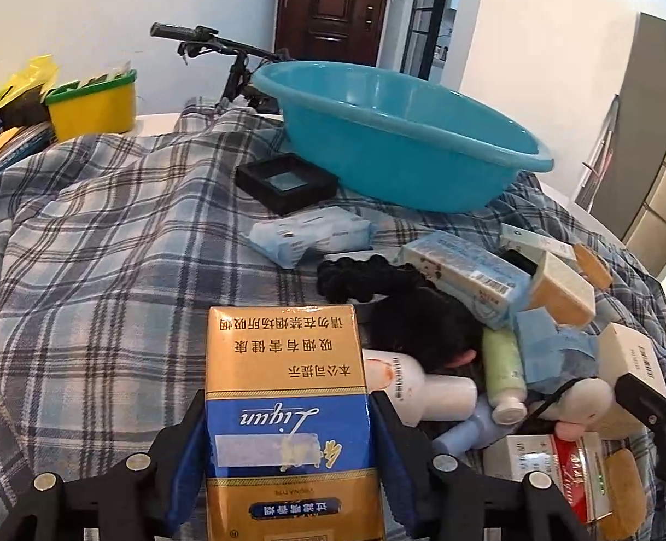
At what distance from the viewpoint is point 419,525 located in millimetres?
58

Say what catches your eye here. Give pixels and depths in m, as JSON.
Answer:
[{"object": "blue basin", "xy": [401, 133], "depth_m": 0.217}, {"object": "plaid cloth", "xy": [74, 280], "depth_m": 0.169}, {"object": "yellow tub", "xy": [93, 105], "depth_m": 0.333}]

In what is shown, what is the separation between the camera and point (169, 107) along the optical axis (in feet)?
3.989

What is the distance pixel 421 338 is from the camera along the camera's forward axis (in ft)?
0.484

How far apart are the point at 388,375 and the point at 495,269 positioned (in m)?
0.098

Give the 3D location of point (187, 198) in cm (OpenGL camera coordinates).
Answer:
(-10.7, 5.6, -23.2)

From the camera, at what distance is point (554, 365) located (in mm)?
142

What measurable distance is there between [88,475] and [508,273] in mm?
241

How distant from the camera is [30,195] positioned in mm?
237

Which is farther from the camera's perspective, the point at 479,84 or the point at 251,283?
the point at 479,84

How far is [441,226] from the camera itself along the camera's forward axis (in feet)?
1.019

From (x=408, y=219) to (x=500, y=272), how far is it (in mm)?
139

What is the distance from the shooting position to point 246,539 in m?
0.069

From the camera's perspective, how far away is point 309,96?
0.235m

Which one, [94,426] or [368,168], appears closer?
[94,426]

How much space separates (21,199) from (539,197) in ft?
2.067

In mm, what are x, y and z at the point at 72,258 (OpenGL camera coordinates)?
(-186, 15, -190)

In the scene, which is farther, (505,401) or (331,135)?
(331,135)
